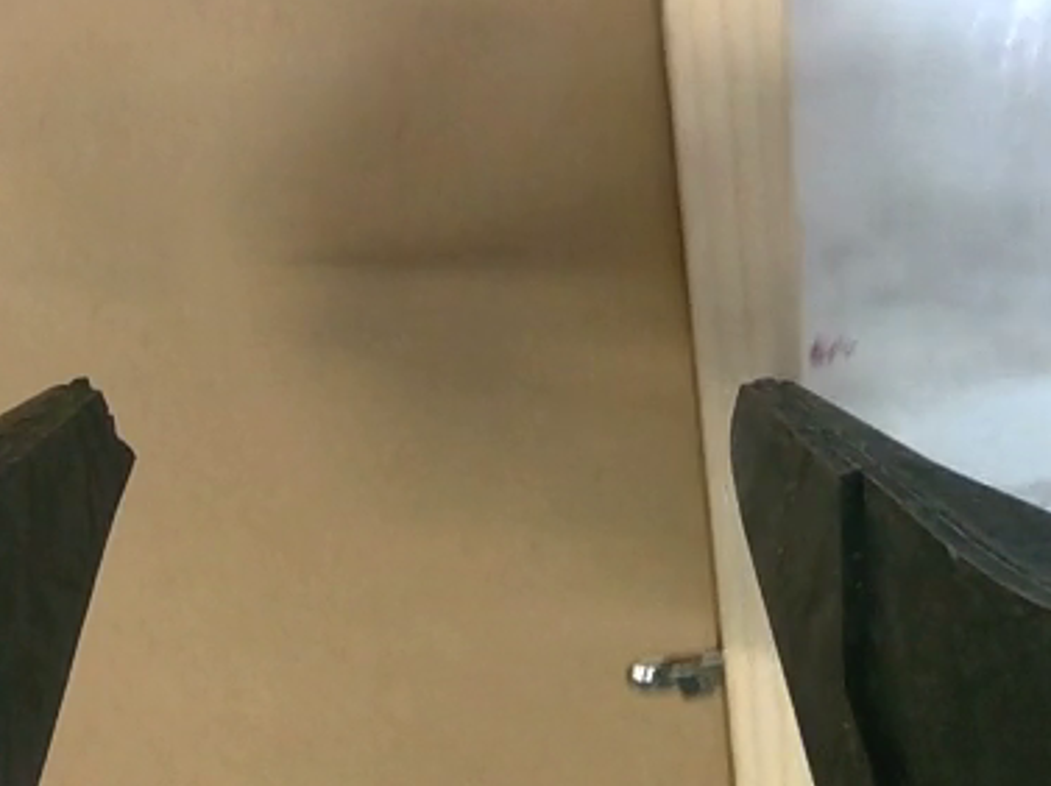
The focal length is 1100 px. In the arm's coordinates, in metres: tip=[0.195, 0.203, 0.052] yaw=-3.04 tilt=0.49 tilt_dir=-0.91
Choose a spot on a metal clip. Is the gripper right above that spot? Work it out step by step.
Metal clip: at (692, 678)
Where the gripper would land: (486, 300)
Offset right in the image ~ 0.040 m
Offset up in the image ~ -0.074 m
Image right, in the arm's axes = (cos(yaw), sin(yaw)) = (cos(-3.04), sin(-3.04)) = (-0.995, -0.101)
Image up, in the arm's axes = (-sin(yaw), cos(yaw)) = (0.101, -0.995)
Move = offset right * image right + offset up * image up = 0.040 * (-0.995, -0.101) + (-0.074) * (0.101, -0.995) = (-0.047, 0.070) m
Goal = tip + move = (0.195, 0.203) + (-0.047, 0.070) = (0.148, 0.273) m
Length of the move = sqrt((-0.047)**2 + 0.070**2) = 0.084 m
Lined up (within 0.02 m)? 0.084 >= 0.02, so no
